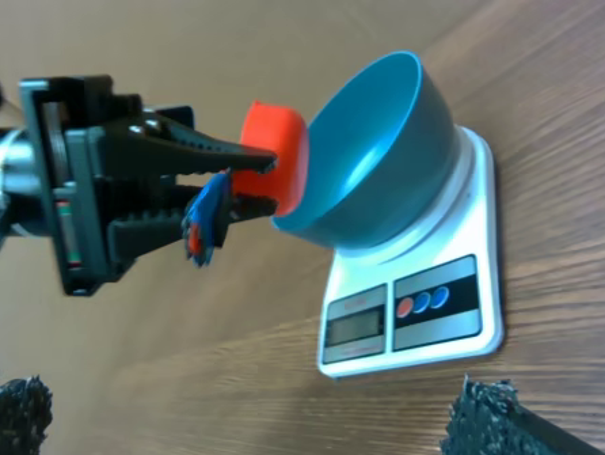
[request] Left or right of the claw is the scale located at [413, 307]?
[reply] Right.
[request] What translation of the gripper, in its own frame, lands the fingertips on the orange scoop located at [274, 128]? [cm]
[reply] 1.0 cm right / 3.1 cm up / 15.8 cm forward.
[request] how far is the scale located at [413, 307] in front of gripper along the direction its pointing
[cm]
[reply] About 18.7 cm.
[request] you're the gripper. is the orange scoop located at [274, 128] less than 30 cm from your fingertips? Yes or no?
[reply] Yes.
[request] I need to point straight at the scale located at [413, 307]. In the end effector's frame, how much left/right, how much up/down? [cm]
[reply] 10.9 cm right / 9.6 cm down.
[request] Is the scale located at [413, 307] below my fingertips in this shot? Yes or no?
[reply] No.
